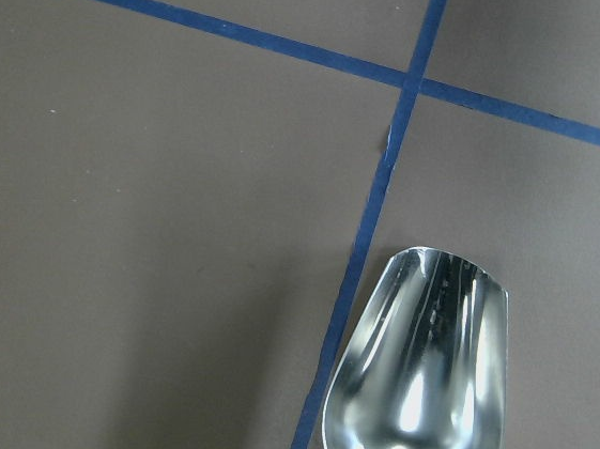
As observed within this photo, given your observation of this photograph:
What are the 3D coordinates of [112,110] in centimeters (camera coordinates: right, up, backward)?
(-11.9, 7.3, -31.6)

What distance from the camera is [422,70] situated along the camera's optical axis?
30.5 cm

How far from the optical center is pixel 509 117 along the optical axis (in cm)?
30.2

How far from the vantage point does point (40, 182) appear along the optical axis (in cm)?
31.9

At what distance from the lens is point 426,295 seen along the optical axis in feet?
0.96

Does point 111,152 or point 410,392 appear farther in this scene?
point 111,152

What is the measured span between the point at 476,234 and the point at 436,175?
0.143 ft

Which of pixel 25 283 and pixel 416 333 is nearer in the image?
pixel 416 333

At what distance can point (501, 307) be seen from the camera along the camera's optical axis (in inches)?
11.42

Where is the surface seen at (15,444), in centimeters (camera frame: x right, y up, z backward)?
(-18.5, -14.3, -32.0)

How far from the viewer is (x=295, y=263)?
12.20 inches

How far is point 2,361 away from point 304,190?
0.738 feet

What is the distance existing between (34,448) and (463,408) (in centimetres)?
27.1

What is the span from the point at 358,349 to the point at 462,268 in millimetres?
78

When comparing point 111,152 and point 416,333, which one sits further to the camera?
point 111,152

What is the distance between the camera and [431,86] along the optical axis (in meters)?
0.30

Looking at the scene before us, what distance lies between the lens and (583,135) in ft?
0.98

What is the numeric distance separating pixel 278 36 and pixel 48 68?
0.491ft

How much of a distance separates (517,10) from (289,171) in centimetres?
17.1

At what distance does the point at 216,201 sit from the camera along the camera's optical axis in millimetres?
313

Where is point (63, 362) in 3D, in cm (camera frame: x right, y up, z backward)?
(-15.2, -8.9, -31.8)
